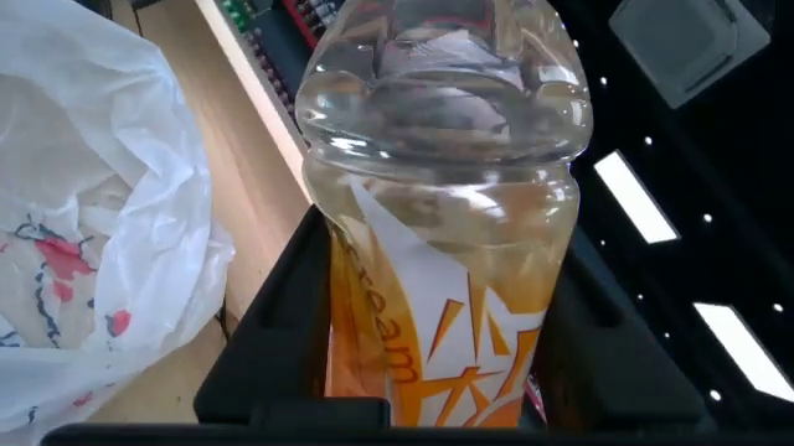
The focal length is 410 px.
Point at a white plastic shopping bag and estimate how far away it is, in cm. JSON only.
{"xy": [117, 252], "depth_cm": 31.8}
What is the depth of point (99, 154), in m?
0.34
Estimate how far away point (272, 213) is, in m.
0.53
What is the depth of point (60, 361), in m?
0.21
